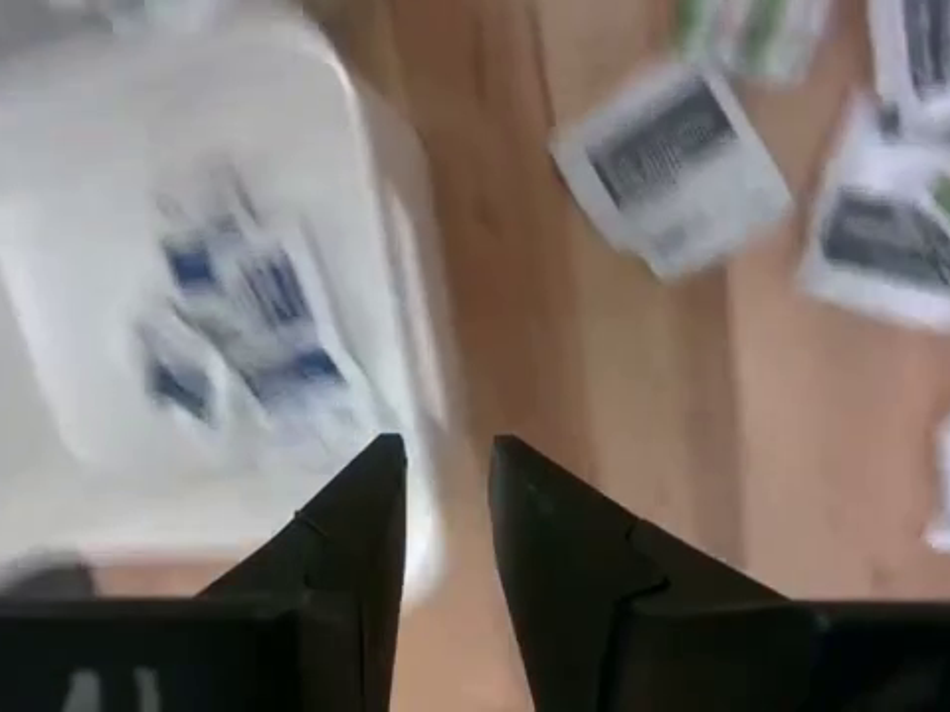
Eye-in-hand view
Is the white tray located at (64,297) at a distance of less than 13 cm from the tips of the gripper fingers? True or false? Answer: False.
